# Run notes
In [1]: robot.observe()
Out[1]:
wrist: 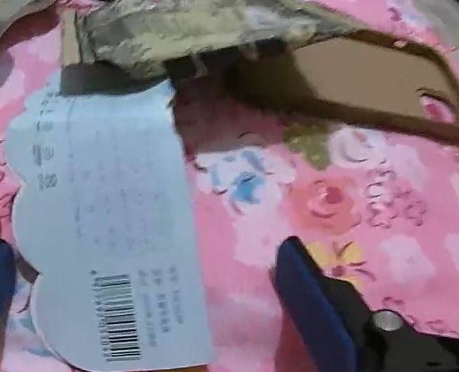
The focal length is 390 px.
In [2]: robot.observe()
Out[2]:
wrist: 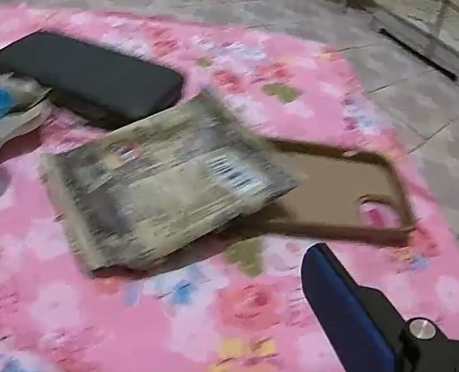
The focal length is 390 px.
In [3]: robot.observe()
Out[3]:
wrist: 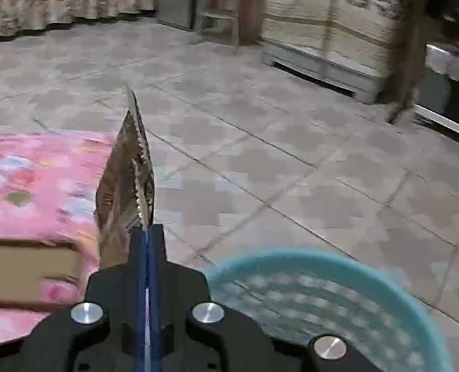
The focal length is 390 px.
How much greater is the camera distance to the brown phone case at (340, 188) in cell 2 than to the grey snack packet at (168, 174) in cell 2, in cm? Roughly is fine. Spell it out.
Four centimetres
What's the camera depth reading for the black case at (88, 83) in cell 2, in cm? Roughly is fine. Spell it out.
Twenty-six centimetres
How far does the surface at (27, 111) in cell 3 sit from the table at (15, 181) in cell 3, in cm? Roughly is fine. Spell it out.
One hundred twenty-six centimetres
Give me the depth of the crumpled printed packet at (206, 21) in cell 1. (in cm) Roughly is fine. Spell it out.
Fifteen centimetres
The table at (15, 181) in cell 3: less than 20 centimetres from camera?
No
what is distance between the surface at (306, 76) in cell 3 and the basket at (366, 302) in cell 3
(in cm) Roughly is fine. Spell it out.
One hundred ninety-eight centimetres
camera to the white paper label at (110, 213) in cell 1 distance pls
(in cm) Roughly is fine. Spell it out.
Eleven centimetres
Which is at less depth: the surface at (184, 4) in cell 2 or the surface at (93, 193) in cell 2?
The surface at (93, 193) in cell 2
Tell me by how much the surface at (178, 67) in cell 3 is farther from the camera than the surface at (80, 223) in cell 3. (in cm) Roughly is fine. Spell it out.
One hundred sixty-nine centimetres
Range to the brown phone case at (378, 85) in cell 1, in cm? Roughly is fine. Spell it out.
Twenty centimetres
